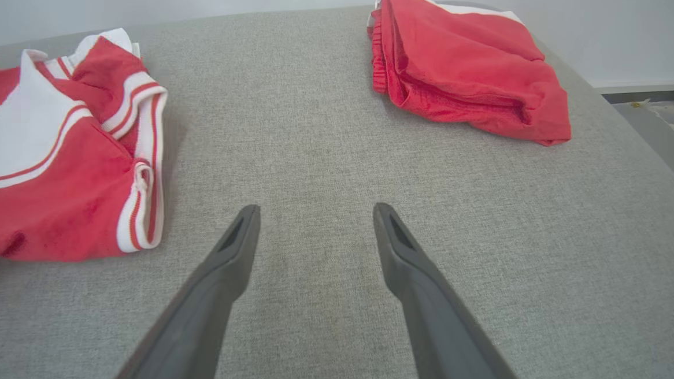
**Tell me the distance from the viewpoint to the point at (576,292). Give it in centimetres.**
Roughly 16.1 cm.

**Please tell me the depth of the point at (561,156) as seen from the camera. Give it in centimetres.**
21.8 cm.

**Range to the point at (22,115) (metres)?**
Estimated at 0.192 m.

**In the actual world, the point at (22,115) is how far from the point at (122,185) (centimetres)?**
Estimated: 13.0 cm.

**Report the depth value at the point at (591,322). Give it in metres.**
0.153 m from the camera.

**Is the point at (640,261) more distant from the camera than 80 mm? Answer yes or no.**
Yes.

